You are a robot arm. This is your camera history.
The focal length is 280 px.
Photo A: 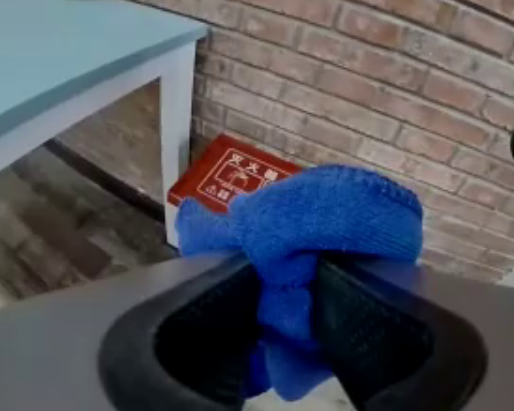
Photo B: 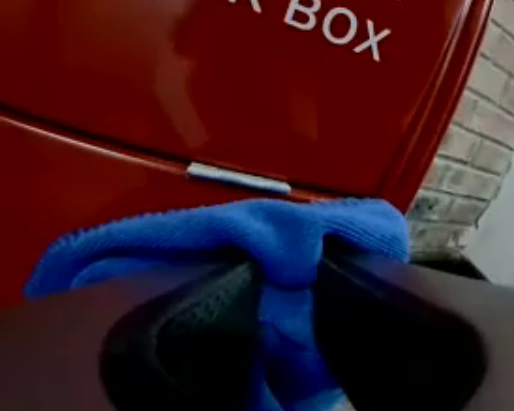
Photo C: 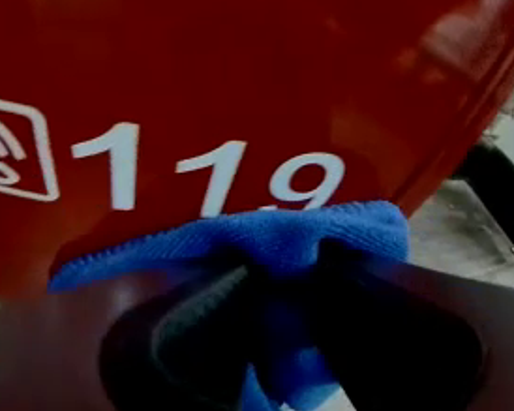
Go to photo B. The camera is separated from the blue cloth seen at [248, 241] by 95 millimeters.
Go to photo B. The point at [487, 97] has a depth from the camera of 353 millimeters.
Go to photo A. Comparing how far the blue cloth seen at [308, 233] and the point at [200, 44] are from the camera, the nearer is the blue cloth seen at [308, 233].
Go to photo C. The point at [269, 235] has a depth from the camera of 95 millimeters.
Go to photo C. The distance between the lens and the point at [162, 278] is 81 millimeters.
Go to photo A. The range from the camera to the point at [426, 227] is 641 millimeters.
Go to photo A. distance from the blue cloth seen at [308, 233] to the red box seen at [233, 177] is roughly 467 millimeters
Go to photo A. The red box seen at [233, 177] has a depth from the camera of 549 millimeters.
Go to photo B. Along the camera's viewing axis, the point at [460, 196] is 462 millimeters out.
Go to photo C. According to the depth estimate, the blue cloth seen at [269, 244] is 96 millimeters from the camera.
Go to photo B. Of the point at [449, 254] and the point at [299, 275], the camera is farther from the point at [449, 254].
